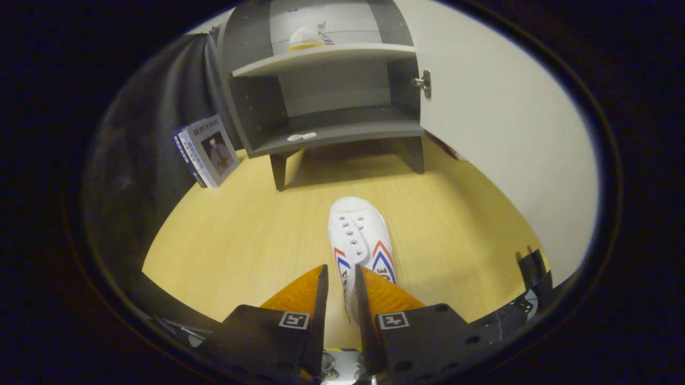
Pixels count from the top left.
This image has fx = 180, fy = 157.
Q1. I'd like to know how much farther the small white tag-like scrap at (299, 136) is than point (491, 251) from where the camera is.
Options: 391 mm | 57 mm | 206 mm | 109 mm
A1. 109 mm

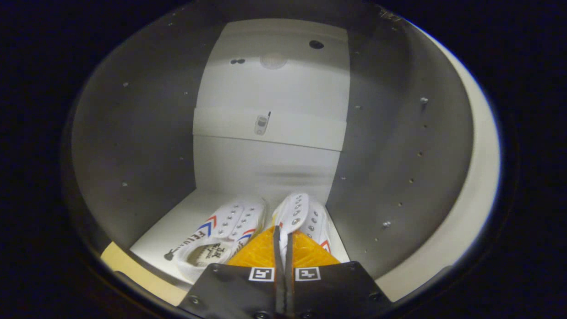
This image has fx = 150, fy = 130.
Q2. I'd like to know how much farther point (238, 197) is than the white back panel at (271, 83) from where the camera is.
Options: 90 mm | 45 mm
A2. 45 mm

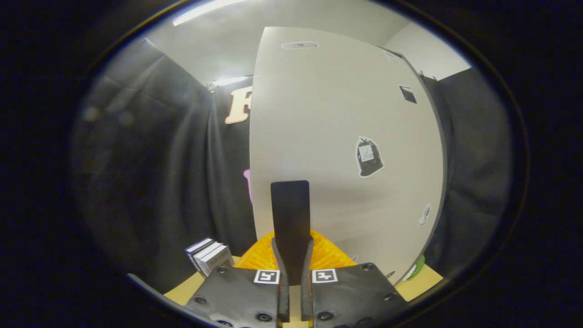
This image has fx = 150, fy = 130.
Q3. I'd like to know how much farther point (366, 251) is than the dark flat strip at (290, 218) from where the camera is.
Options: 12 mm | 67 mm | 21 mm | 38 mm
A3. 38 mm

